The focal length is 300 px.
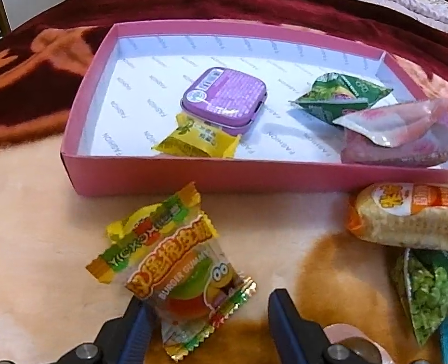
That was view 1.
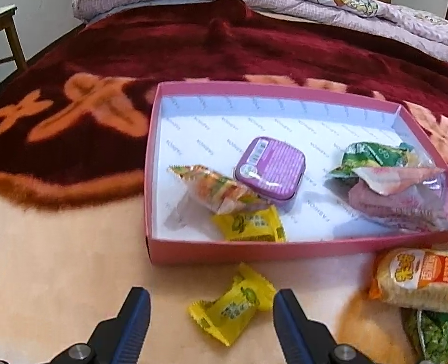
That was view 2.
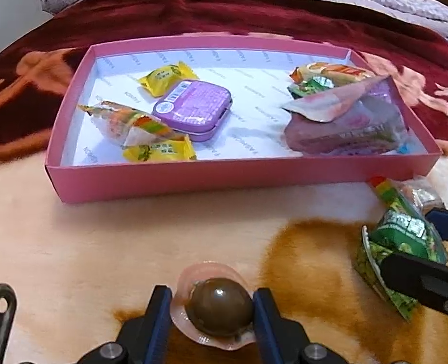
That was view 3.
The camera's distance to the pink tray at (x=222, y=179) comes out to 17 cm.
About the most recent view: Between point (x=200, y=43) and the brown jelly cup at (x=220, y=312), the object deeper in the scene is point (x=200, y=43).
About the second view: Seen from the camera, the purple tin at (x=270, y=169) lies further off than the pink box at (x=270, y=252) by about 5 cm.
